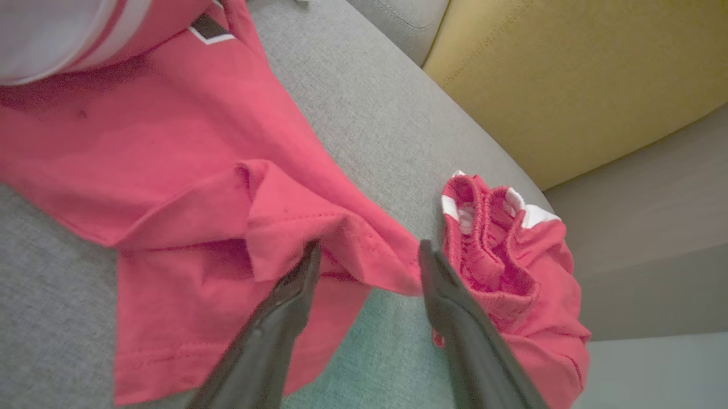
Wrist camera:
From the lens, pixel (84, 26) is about 9 cm away.
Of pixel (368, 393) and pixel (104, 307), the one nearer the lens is pixel (104, 307).
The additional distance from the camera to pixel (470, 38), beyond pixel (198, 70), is 27 cm.
